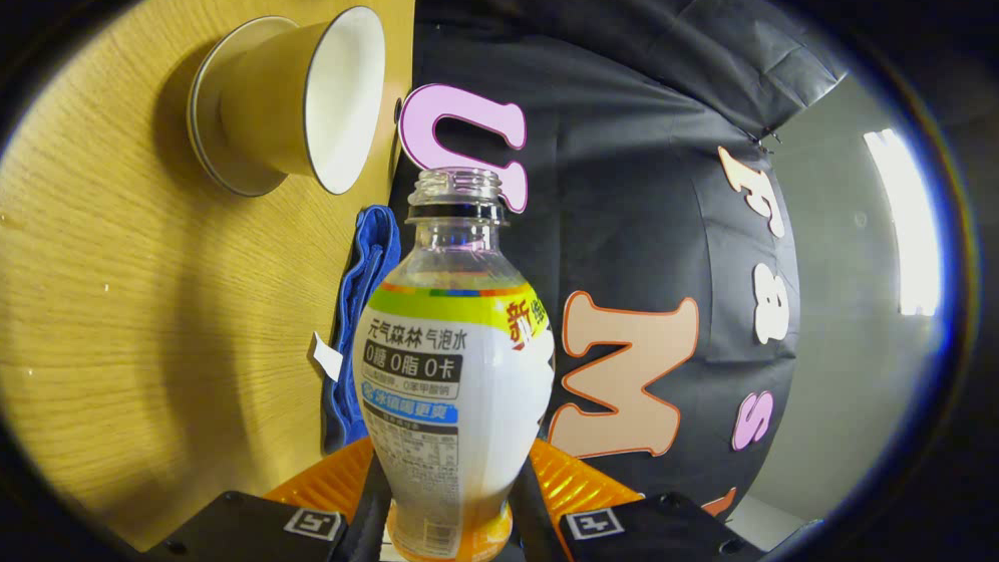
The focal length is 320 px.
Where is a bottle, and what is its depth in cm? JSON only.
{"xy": [452, 341], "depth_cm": 7.1}
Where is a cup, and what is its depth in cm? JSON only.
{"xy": [301, 88], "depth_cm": 6.2}
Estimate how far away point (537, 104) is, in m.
0.601
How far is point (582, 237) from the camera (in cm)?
60.2
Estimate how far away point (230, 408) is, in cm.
13.5
